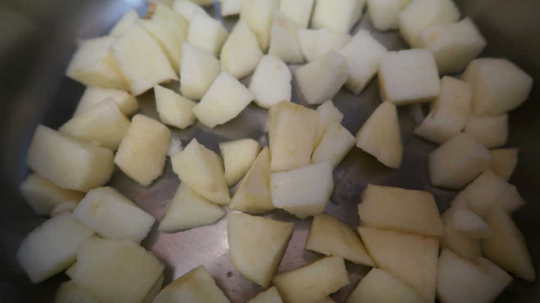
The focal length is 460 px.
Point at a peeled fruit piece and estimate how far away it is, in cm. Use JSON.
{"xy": [68, 160], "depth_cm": 14.0}
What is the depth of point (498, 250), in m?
0.13
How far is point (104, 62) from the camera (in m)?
0.16
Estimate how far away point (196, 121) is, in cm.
16.3
